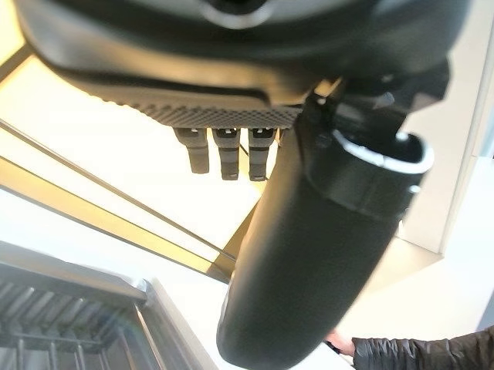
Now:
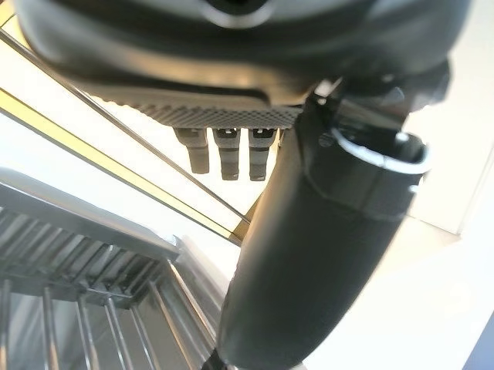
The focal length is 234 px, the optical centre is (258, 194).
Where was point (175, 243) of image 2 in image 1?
[145, 288]
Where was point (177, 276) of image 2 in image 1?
[142, 323]
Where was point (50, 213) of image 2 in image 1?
[23, 276]
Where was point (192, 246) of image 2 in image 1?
[160, 290]
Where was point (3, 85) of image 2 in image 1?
out of view
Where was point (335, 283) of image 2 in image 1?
on the gripper
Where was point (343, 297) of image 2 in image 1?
on the gripper
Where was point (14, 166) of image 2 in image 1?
out of view
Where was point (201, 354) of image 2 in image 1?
out of view
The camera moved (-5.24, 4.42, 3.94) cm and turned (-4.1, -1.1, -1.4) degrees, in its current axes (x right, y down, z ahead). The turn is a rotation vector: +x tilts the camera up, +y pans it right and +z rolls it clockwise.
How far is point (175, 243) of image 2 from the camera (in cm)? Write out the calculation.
In image 1: (145, 288)
Lens distortion: small
With the camera's turn undone = (145, 288) rotated by (4.1, 1.1, 1.4) degrees = (151, 266)
Shift in x = 151 - 175 = -24 px
Pixels from centre = 151 - 258 = -107 px
Depth = (focal length * move right - pixels from centre * move ahead) / shift = (234 * (-5.24) - (-107) * 3.94) / (-24) = (-1226.16 - (-421.58)) / (-24) = -804.58 / (-24) = 33.5 cm
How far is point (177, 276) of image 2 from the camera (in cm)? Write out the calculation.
In image 1: (142, 323)
Lens distortion: small
With the camera's turn undone = (142, 323) rotated by (4.1, 1.1, 1.4) degrees = (149, 298)
Shift in x = 149 - 177 = -28 px
Pixels from centre = 149 - 258 = -109 px
Depth = (focal length * move right - pixels from centre * move ahead) / shift = (234 * (-5.24) - (-109) * 3.94) / (-28) = (-1226.16 - (-429.46)) / (-28) = -796.7 / (-28) = 28.5 cm
